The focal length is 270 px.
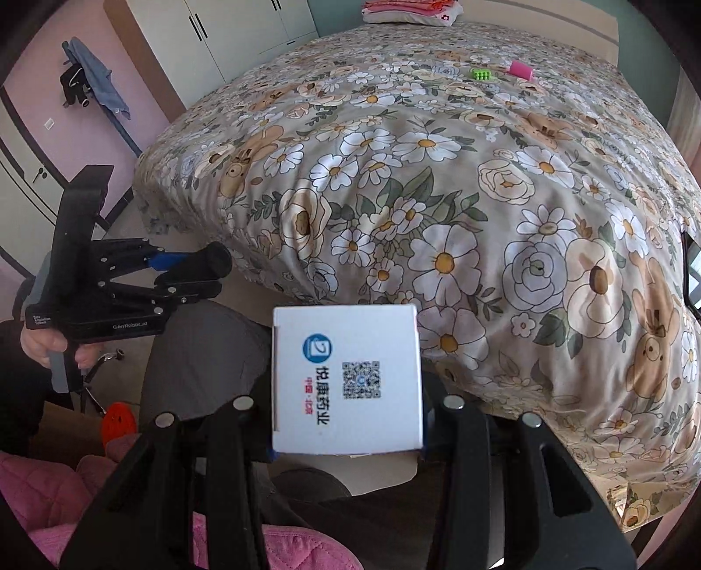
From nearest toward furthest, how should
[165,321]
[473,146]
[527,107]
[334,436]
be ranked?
[334,436] < [165,321] < [473,146] < [527,107]

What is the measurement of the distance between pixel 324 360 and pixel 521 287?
0.20 m

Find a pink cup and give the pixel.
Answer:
(521, 70)

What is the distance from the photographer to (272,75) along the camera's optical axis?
2.376ft

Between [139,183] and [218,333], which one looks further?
[139,183]

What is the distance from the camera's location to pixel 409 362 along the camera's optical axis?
0.07 metres

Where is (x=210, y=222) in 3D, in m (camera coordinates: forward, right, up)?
(0.421, -0.241, 0.114)

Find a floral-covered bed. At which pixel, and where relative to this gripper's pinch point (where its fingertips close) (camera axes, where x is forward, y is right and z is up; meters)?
[482,197], offset (0.097, 0.128, 0.123)

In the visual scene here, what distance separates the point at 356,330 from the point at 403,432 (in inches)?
1.29

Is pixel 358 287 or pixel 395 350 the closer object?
pixel 395 350

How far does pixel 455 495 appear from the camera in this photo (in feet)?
0.14

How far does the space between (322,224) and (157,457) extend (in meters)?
0.28

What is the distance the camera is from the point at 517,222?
8.18 inches

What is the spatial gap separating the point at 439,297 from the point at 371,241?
91mm

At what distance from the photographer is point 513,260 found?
0.20m

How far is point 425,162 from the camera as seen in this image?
259 millimetres

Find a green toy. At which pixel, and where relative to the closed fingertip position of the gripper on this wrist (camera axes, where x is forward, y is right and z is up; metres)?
(480, 74), offset (0.271, 0.295, 0.511)

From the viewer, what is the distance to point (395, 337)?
0.07 m

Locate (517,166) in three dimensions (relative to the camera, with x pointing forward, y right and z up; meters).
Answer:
(0.232, 0.188, 0.134)

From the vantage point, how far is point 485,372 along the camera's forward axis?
0.770 ft
